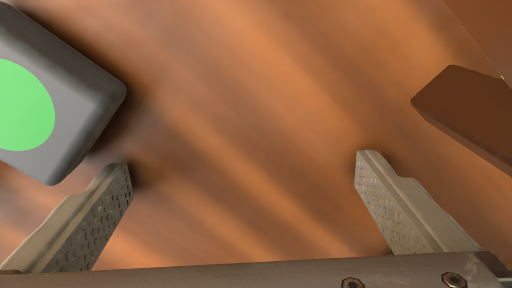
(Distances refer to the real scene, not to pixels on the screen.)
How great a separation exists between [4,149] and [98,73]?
1.83 inches

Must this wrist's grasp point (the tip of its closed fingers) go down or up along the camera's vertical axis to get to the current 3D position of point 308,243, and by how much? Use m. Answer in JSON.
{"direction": "down", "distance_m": 0.041}

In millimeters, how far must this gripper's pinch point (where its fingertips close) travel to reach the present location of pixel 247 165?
5

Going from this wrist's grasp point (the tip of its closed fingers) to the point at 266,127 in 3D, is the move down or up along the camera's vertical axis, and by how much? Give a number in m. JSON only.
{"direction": "up", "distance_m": 0.023}

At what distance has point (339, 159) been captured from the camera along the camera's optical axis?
0.166 m

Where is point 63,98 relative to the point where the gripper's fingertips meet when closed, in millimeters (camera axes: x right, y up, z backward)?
(-65, 32, 42)

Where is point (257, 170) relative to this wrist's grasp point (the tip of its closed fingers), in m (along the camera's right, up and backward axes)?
(0.007, 0.001, -0.004)

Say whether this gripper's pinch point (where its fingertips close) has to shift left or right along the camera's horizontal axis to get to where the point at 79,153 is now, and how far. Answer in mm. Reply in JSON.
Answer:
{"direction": "left", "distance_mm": 66}

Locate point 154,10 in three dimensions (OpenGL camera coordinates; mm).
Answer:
(-42, 55, -136)

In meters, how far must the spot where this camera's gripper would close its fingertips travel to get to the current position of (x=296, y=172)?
0.028

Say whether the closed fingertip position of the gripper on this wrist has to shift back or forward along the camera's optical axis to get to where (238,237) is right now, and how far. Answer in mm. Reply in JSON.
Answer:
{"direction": "forward", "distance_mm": 20}

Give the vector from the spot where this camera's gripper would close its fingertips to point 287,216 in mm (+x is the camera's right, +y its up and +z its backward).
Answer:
(24, -24, -16)

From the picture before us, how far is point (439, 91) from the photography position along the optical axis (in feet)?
0.333

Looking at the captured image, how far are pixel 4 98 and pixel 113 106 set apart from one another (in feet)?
0.121

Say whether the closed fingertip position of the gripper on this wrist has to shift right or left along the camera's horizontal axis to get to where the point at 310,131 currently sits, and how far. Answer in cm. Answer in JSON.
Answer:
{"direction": "right", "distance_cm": 3.3}

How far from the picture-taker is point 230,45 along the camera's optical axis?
142mm

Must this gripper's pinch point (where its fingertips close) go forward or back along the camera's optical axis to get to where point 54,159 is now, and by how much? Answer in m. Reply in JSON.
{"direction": "back", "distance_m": 0.032}

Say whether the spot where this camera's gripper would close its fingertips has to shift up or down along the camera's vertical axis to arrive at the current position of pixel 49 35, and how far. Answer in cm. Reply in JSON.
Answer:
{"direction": "up", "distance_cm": 5.9}

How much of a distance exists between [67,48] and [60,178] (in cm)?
5.4

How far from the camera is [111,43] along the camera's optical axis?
14.1cm
